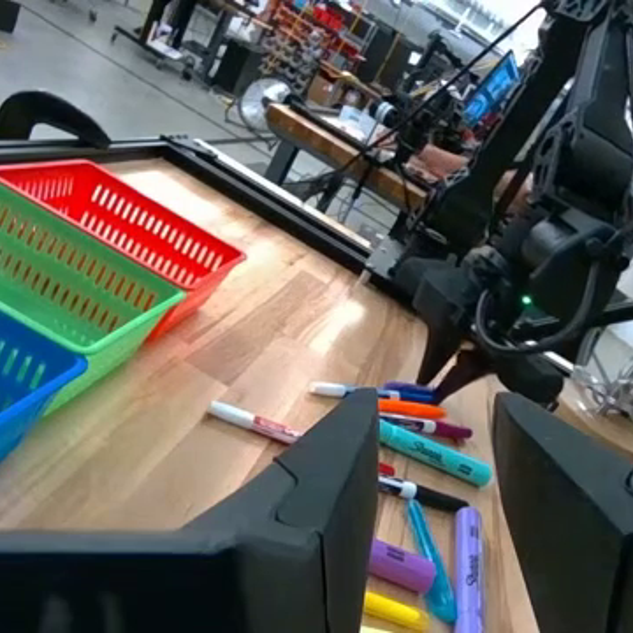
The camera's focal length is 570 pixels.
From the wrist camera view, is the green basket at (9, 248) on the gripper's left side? yep
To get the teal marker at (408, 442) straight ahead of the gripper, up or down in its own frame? It's down in the gripper's frame.
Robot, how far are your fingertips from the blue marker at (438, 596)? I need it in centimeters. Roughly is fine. 26 centimeters from the fingertips.
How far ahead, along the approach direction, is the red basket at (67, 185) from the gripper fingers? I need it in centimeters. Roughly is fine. It's 36 centimeters.
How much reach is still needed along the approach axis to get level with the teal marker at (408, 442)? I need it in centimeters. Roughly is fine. I'd say 29 centimeters.
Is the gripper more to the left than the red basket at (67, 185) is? nope
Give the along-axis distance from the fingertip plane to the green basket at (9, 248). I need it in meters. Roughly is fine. Something like 0.26 meters.
